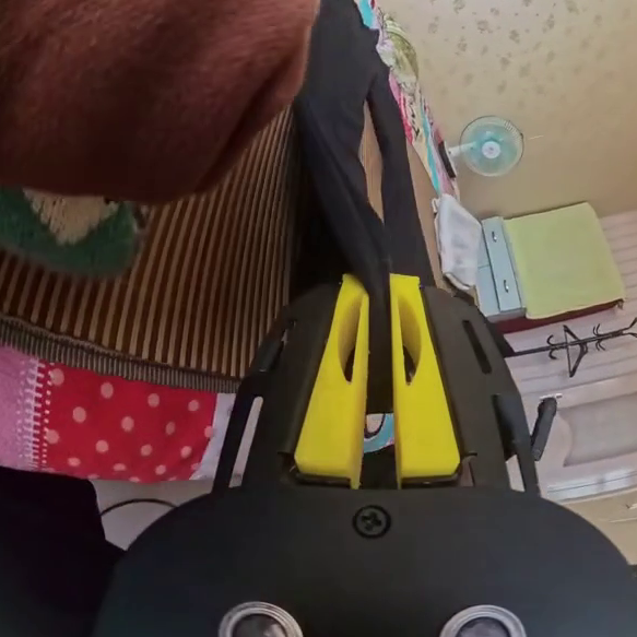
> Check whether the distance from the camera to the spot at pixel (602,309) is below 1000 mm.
no
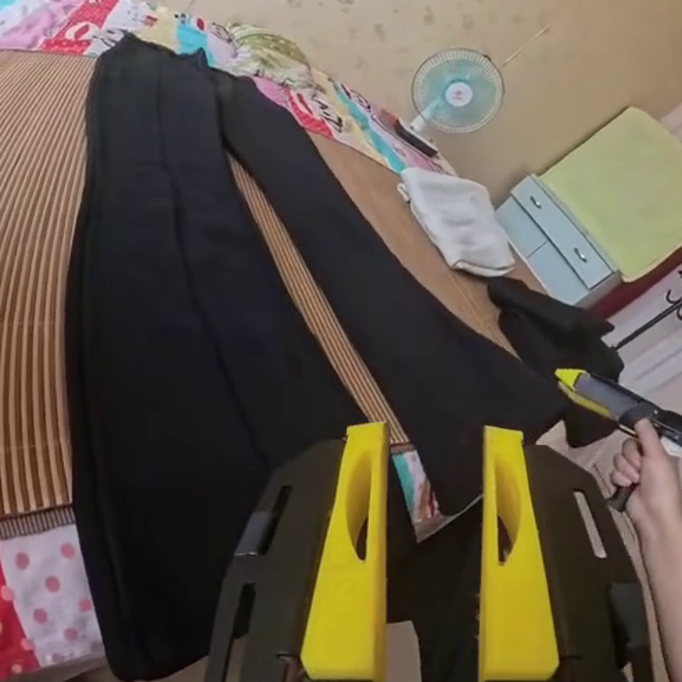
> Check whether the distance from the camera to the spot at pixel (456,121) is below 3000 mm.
yes
